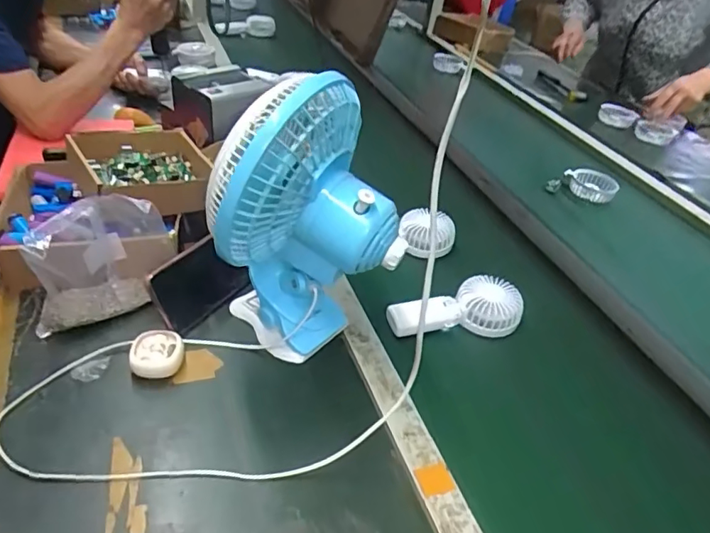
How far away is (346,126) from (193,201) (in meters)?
0.266

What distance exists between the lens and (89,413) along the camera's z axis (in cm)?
52.7

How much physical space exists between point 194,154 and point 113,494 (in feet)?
1.507

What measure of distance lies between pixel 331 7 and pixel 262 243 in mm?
1368

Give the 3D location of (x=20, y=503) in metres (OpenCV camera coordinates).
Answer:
(-0.289, 0.205, 0.456)

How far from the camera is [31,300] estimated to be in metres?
0.627

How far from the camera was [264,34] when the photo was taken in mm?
1569

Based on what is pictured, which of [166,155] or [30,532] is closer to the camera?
[30,532]

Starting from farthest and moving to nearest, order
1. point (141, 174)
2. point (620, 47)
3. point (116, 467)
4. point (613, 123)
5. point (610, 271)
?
point (620, 47), point (613, 123), point (610, 271), point (141, 174), point (116, 467)

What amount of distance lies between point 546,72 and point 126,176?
1.337m

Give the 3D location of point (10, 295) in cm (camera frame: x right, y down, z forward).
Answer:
(-40.6, 3.5, 62.1)

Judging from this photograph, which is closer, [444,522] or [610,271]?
[444,522]

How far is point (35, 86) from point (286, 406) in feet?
2.192

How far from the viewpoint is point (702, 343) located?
3.051 ft

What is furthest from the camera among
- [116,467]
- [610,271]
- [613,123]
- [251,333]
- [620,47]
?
[620,47]

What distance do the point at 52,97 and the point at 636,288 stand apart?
1059 millimetres

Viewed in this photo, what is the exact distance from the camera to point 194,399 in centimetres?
56.1

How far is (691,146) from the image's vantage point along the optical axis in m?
1.331

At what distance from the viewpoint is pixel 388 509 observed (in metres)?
0.491

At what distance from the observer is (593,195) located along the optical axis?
1034 millimetres

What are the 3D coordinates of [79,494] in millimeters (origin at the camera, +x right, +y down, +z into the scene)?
(-244, 202, 468)

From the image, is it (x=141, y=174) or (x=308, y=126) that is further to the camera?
(x=141, y=174)

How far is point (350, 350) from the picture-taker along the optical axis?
2.163 ft
